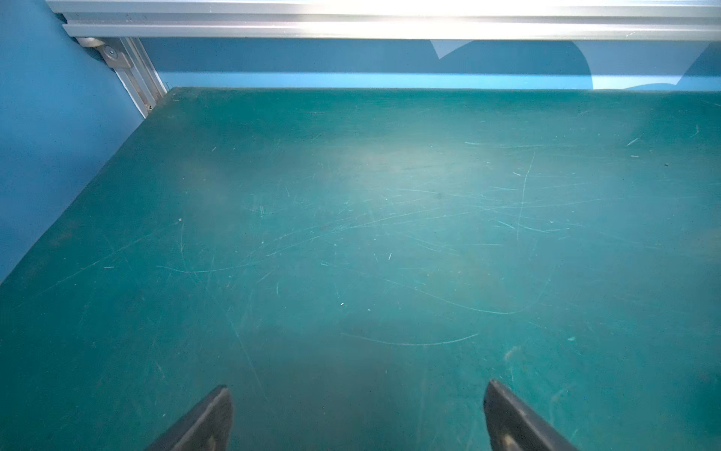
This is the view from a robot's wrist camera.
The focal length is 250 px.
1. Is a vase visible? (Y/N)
N
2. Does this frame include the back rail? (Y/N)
Y
